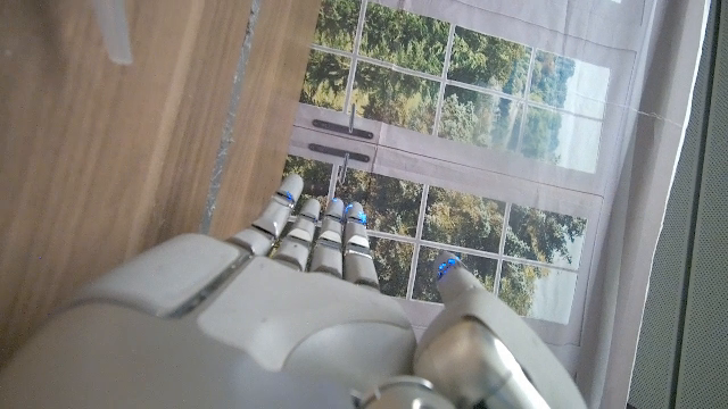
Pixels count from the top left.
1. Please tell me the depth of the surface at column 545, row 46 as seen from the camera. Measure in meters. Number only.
0.576
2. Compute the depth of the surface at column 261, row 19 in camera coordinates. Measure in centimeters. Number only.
26.5
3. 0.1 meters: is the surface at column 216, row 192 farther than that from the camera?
Yes
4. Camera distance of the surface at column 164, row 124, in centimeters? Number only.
16.0
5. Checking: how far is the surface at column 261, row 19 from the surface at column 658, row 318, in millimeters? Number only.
958
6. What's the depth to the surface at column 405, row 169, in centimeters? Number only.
53.8
